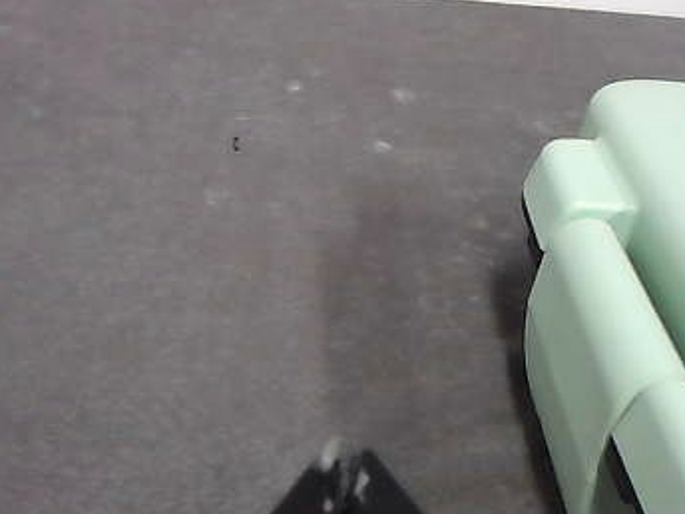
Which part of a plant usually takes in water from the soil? The roots usually take in water from the soil.
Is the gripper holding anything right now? No, the gripper doesn't appear to be holding anything.
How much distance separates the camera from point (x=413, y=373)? approximately 0.321 m
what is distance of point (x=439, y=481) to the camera approximately 0.279 m
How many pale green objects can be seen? There is one pale green object, partly out of view.
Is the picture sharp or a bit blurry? It is a bit blurry and grainy, especially near the bottom edge.
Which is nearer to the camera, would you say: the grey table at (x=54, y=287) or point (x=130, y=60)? the grey table at (x=54, y=287)
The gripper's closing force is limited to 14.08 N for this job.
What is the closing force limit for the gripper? 14.08 N
